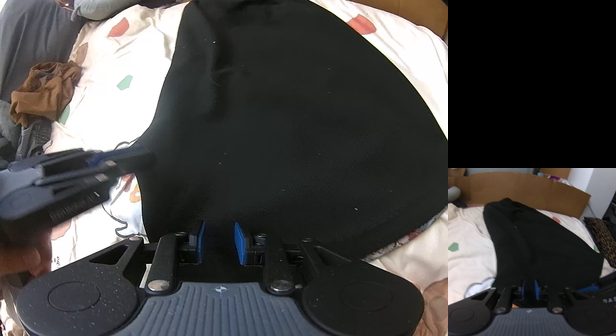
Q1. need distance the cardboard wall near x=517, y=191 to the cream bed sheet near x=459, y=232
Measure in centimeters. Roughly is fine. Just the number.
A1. 39

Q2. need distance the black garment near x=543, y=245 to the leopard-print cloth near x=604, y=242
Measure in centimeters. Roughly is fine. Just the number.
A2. 32

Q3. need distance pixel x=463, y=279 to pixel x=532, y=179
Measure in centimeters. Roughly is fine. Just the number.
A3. 54

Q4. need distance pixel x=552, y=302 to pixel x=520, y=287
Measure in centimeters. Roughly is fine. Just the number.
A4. 5

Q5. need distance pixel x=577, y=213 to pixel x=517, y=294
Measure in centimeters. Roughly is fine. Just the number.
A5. 64

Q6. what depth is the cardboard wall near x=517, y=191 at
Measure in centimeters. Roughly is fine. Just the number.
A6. 46

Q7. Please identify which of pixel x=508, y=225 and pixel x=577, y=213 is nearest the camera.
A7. pixel x=508, y=225

